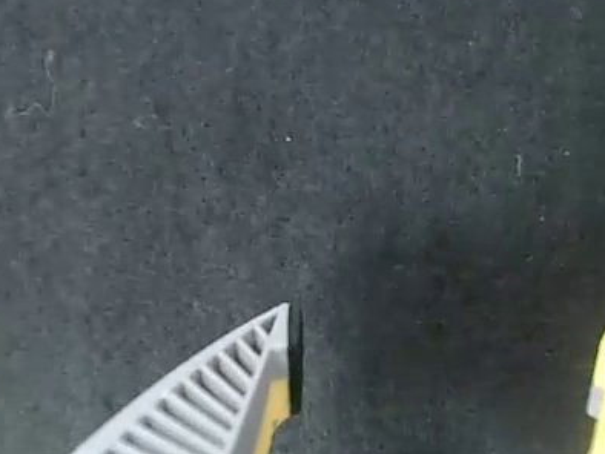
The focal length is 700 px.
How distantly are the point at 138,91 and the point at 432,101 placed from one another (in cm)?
6.0

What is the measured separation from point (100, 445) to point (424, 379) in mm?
69

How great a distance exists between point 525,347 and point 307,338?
0.04 m

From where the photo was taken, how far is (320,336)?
5.58 inches

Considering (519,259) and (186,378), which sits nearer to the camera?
(186,378)

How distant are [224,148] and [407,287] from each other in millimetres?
47

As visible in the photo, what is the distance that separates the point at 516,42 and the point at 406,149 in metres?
0.03

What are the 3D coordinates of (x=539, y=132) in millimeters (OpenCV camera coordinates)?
(46, -18, 134)

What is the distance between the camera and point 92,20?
0.481 feet

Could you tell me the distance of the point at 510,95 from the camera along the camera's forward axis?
13.5 centimetres

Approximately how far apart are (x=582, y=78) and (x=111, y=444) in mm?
105

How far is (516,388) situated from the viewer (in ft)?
0.45

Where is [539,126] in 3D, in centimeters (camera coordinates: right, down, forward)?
(4.6, -2.0, 13.4)

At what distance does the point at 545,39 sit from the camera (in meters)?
0.13

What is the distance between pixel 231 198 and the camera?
144 mm

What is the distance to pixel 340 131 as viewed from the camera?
5.50 inches

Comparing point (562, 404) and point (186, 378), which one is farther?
point (562, 404)

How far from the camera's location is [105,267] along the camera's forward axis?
148 millimetres

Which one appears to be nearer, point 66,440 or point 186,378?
point 186,378

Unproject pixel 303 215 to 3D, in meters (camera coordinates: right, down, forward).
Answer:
(0.000, -0.002, 0.141)

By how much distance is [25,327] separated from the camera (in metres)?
0.15
